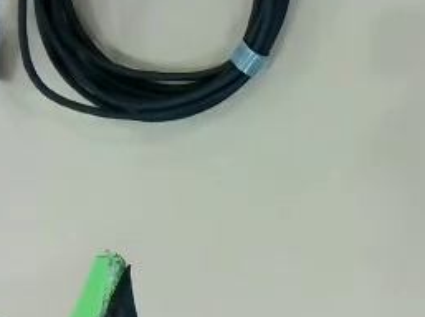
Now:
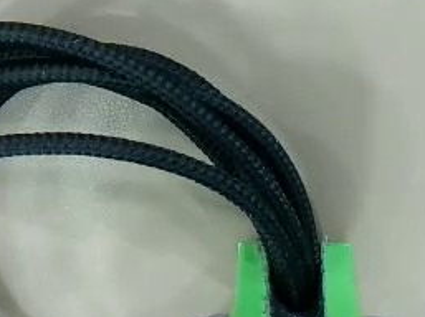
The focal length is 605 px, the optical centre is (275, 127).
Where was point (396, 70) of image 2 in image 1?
out of view
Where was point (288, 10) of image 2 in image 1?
out of view
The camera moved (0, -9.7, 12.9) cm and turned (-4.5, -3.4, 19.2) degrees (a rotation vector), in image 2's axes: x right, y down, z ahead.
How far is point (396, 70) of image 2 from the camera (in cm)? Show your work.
Match in image 1: out of view, so can't triangulate
Depth ≈ 14.0 cm
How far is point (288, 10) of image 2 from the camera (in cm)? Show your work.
Match in image 1: out of view, so can't triangulate
Depth ≈ 13.6 cm
